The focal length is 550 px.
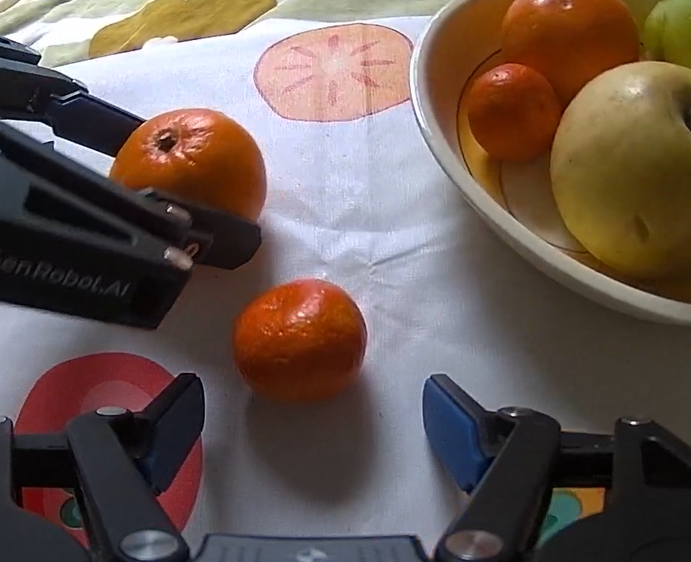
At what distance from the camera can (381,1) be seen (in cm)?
60.5

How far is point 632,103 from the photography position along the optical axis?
5.58 inches

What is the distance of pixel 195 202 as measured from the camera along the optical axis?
16.9 cm

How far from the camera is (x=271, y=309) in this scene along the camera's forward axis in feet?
0.52

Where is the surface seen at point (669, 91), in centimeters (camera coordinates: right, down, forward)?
(9.9, -5.5, 13.8)

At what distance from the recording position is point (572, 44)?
0.619 feet

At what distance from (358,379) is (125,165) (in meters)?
0.11

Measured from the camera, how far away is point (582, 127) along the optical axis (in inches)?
6.14

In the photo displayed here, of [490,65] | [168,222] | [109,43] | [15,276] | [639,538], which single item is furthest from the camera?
[109,43]

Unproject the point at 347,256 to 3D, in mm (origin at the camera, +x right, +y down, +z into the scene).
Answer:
(1, -9, 199)

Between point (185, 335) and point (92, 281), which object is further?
point (185, 335)

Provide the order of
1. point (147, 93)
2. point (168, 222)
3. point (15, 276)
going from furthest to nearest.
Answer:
1. point (147, 93)
2. point (168, 222)
3. point (15, 276)

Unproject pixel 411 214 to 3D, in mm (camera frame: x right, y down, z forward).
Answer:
(25, -25, 206)

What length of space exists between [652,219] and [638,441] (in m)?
0.09

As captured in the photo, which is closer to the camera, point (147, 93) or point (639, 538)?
point (639, 538)

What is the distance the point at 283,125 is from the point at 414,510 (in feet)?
0.55

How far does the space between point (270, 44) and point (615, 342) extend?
8.76 inches

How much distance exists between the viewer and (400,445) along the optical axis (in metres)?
0.16

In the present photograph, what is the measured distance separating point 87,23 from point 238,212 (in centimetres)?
69.5

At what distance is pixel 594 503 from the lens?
13.0cm

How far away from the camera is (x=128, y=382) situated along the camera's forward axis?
17.8 centimetres

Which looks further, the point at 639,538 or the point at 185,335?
the point at 185,335
